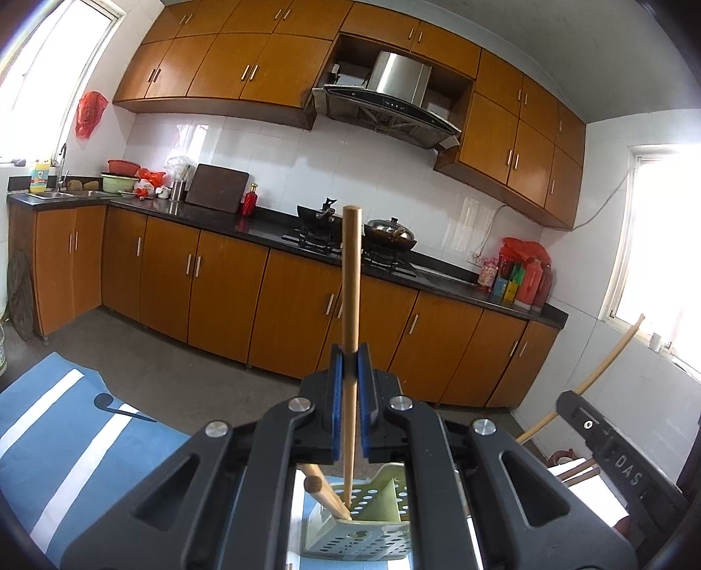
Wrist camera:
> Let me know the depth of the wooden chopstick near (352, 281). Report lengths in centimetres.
10.0
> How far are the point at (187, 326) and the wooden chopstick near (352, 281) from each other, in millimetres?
1534
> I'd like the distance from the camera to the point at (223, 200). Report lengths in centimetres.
161.0
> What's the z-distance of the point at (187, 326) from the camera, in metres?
1.308
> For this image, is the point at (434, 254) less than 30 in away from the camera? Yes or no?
No
